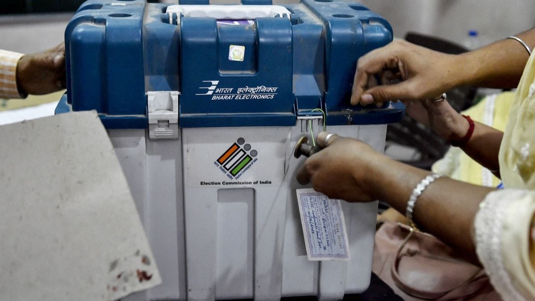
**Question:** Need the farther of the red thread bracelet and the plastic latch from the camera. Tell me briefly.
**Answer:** The red thread bracelet, it's more distant.

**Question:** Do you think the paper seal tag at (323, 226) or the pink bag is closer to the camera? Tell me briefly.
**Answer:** That's the paper seal tag.

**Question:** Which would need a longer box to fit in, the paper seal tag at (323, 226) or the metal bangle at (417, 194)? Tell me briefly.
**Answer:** The paper seal tag, in real size.

